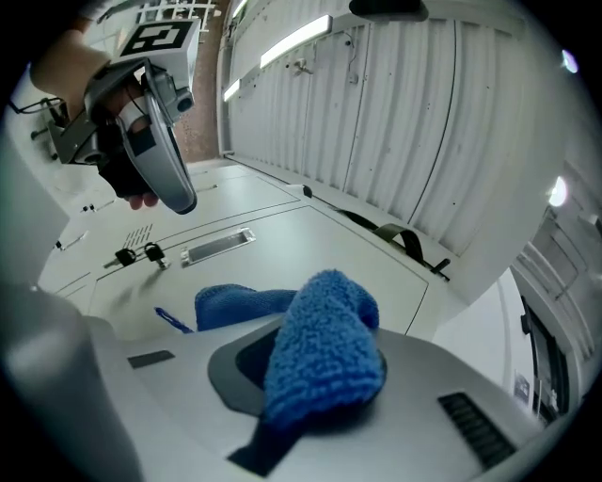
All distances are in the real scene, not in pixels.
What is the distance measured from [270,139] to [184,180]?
2826 mm

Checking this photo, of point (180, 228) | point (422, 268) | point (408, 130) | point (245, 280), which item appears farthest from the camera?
point (408, 130)

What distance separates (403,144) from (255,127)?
2926 mm

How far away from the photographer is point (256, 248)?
0.186 metres

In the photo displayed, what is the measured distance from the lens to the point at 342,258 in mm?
184

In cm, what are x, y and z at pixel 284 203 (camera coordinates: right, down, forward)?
(-3.9, -8.0, 30.4)

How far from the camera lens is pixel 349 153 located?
1263 mm

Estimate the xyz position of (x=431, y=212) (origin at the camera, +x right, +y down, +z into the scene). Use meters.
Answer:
(1.011, -0.222, 0.878)

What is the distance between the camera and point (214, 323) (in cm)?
10.9

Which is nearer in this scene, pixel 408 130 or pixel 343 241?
pixel 343 241

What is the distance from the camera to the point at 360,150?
45.52 inches

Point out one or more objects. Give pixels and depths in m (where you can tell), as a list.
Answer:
- door [309,235]: 0.217 m
- cloth [324,348]

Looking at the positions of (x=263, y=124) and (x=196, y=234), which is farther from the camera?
(x=263, y=124)

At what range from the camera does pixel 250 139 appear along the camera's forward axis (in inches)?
110.60

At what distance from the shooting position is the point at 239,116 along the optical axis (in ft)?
9.498

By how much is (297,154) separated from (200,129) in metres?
4.034

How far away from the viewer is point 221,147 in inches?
153.59

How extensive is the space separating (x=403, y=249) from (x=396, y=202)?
3.733ft
